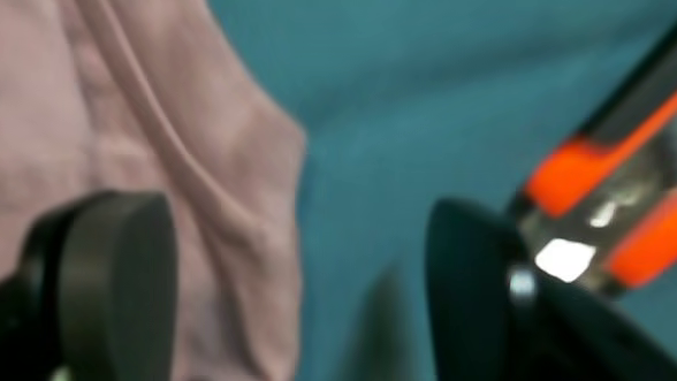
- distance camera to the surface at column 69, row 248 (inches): 3.2
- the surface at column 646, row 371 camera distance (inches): 2.6
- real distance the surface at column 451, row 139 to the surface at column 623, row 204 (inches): 1.4
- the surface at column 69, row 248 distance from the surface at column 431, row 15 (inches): 3.6
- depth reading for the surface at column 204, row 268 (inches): 5.3
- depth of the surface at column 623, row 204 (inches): 4.9
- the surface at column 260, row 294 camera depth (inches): 5.1
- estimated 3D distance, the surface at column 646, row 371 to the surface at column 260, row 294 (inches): 3.1
